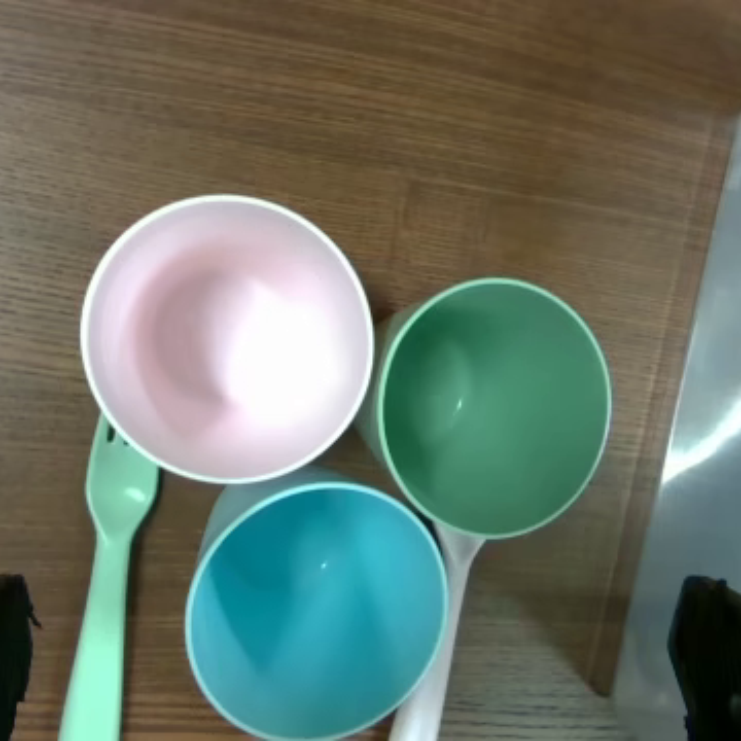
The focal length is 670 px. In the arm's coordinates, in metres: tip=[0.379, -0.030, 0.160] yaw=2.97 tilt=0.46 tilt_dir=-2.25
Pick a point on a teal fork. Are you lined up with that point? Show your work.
Teal fork: pixel (122, 472)
Spot straight below the gripper: (274, 476)
Error right in the image ≈ -0.046 m
Error up in the image ≈ -0.013 m
Image right, in the arm's axes = (cos(yaw), sin(yaw)) = (cos(2.97), sin(2.97)) = (-0.985, 0.171)
Image up, in the arm's axes = (-sin(yaw), cos(yaw)) = (-0.171, -0.985)
Move = error right · image right + error up · image up = -0.046 · (-0.985, 0.171) + (-0.013) · (-0.171, -0.985) = (0.048, 0.005) m
Goal = tip + move = (0.379, -0.030) + (0.048, 0.005) = (0.427, -0.025) m
Distance to move = √(0.048² + 0.005²) = 0.048 m
Lined up (within 0.02 m)? 0.048 ≥ 0.02, so no
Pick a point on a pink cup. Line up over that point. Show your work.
Pink cup: pixel (227, 318)
Spot straight below the gripper: (274, 476)
Error right in the image ≈ -0.009 m
Error up in the image ≈ 0.044 m
Image right, in the arm's axes = (cos(yaw), sin(yaw)) = (cos(2.97), sin(2.97)) = (-0.985, 0.171)
Image up, in the arm's axes = (-sin(yaw), cos(yaw)) = (-0.171, -0.985)
Move = error right · image right + error up · image up = -0.009 · (-0.985, 0.171) + 0.044 · (-0.171, -0.985) = (0.001, -0.045) m
Goal = tip + move = (0.379, -0.030) + (0.001, -0.045) = (0.380, -0.075) m
Distance to move = √(0.001² + (-0.045)²) = 0.045 m
Lined up before the move (within 0.02 m)? 0.045 ≥ 0.02, so no
